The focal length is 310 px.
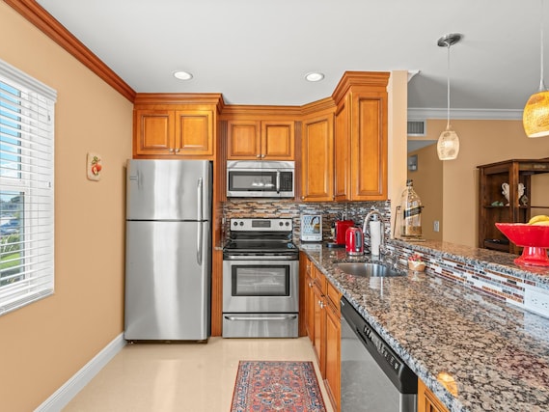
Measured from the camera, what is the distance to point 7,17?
155 centimetres

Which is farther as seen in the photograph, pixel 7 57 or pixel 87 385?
pixel 87 385

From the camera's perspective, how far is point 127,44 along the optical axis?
2.11 metres

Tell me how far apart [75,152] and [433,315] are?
7.67 ft

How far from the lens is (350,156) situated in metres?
2.65

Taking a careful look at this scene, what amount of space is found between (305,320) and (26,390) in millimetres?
2159

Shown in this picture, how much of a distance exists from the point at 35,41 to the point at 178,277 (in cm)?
201

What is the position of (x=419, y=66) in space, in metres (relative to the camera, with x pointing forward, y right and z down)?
(2.45, 1.13, -1.09)

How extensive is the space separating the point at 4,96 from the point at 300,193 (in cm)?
258

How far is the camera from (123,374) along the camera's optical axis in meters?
2.40

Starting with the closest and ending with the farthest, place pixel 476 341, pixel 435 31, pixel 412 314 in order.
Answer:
pixel 476 341 → pixel 412 314 → pixel 435 31

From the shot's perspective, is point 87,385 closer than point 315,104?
Yes

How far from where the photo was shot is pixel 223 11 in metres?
1.73

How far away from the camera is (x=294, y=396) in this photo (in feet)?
7.07

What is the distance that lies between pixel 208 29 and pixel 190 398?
7.93ft

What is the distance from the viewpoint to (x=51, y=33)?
1.85 metres

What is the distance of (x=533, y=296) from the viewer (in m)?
1.24

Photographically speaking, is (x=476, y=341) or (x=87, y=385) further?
(x=87, y=385)

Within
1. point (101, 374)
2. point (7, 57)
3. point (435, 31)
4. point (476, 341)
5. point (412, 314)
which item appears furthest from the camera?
point (101, 374)

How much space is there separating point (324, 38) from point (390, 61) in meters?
0.63

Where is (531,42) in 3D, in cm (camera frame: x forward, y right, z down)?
(210, 171, -108)

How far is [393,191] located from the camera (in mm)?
2515

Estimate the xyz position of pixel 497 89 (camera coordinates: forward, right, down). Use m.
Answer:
(2.97, 2.10, -1.10)
